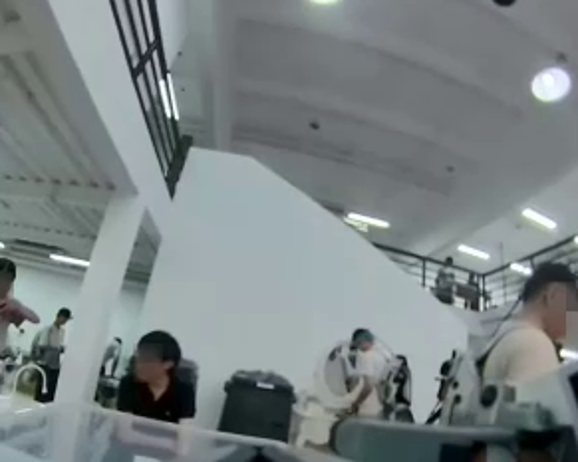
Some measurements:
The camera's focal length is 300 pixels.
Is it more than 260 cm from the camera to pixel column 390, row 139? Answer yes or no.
Yes.
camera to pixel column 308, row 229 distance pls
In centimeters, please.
364.5 cm.
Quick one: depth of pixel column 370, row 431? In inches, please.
5.7 in.
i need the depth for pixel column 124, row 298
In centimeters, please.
473.8 cm.
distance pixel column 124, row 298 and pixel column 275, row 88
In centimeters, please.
482.3 cm.
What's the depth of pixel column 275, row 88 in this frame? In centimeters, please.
572.9 cm.
